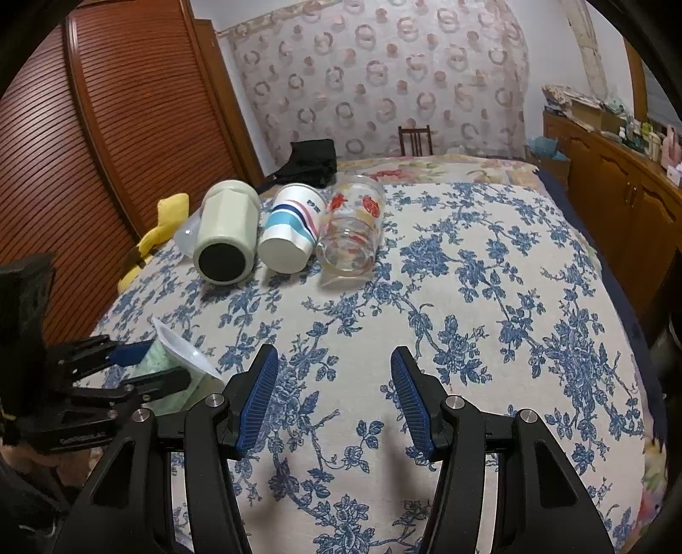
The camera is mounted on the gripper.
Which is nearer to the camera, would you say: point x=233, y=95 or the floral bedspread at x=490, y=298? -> floral bedspread at x=490, y=298
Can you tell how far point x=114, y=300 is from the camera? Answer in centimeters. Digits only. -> 68.8
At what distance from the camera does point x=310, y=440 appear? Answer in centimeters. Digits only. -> 14.3
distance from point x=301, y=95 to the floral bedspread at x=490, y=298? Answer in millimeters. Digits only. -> 2155
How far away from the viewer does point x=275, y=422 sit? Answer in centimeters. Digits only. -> 15.7
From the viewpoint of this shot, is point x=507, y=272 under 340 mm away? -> yes
